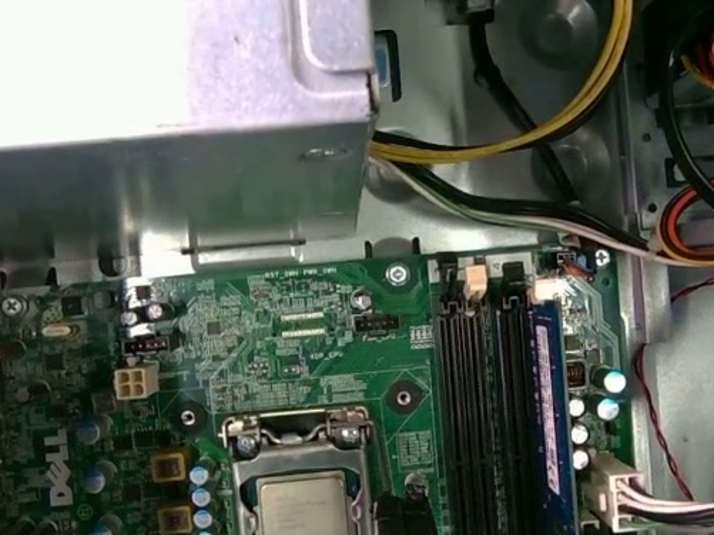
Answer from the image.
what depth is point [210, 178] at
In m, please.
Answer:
0.077
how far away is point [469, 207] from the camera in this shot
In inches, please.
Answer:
7.5
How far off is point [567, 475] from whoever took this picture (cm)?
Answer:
16.5
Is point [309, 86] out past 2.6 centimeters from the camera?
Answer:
Yes
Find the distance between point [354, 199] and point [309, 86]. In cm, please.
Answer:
5.7
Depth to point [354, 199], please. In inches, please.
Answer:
4.4
